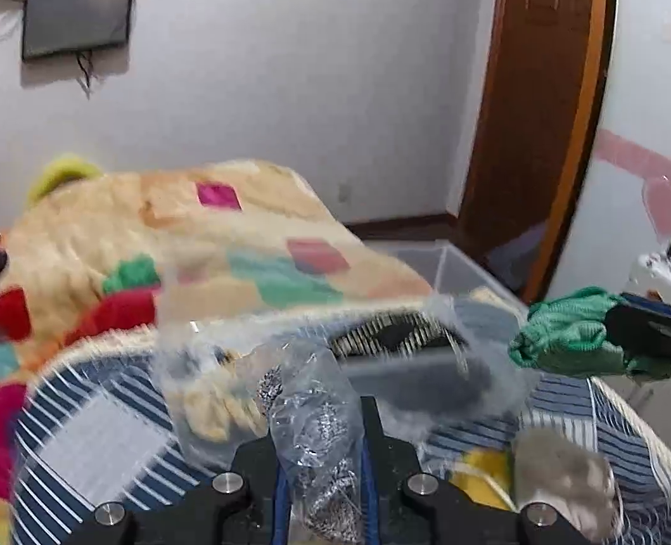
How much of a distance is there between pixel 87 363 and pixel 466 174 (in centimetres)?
241.2

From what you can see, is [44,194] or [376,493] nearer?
[376,493]

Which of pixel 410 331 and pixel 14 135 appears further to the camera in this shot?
pixel 14 135

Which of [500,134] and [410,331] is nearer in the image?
[410,331]

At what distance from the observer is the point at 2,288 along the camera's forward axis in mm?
455

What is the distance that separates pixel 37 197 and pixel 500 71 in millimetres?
2373

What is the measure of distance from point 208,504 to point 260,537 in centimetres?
1.3

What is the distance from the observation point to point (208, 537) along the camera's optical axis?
56mm

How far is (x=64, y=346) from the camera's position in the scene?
1.351ft

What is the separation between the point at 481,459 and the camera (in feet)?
0.635

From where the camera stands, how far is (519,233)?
6.785 feet

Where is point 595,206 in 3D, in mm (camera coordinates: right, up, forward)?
(905, 252, 1133)

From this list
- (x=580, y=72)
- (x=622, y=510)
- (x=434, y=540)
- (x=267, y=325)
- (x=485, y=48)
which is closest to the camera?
(x=434, y=540)

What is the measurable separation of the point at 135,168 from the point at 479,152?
1.884 m

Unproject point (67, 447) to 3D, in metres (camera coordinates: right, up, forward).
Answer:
(-0.176, -0.109, 0.190)

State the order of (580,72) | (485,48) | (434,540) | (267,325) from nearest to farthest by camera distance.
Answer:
(434,540) → (267,325) → (580,72) → (485,48)

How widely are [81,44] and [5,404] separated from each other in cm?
121.7

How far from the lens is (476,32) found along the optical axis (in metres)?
1.945

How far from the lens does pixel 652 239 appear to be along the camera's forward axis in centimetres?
96.3

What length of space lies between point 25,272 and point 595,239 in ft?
5.153

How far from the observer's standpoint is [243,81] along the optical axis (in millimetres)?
1429

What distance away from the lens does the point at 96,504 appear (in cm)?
16.2

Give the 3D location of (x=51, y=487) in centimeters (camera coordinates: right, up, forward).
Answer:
(-17.4, -12.6, 16.3)
